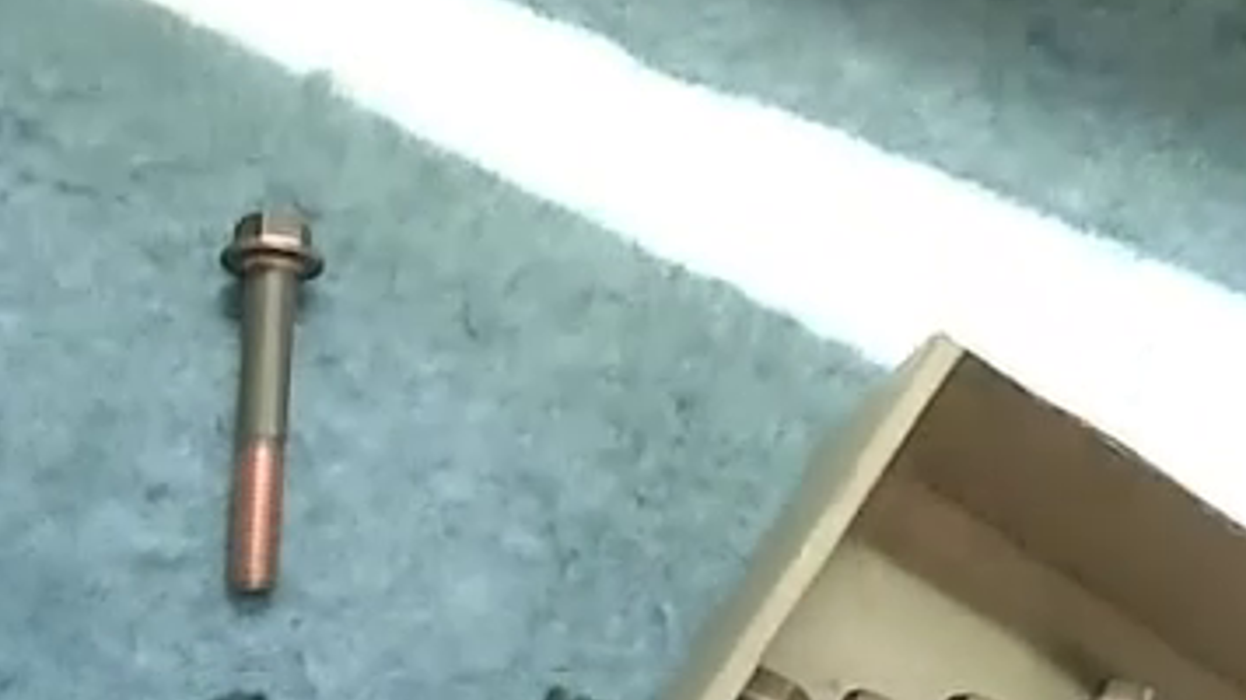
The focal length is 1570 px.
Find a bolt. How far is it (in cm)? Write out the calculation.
Location: (264, 397)
Edge pixels: (271, 211), (271, 593)
Span in the image = 593 - 211 = 382 px
True span ~ 7.4 cm
Depth = focal length * true span / span in the image = 1570 * 7.4 / 382 = 30.4 cm
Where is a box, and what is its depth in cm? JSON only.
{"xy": [1195, 572], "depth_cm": 28.7}
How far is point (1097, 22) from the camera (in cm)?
35.9
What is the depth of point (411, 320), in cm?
31.9
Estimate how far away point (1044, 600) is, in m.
0.31
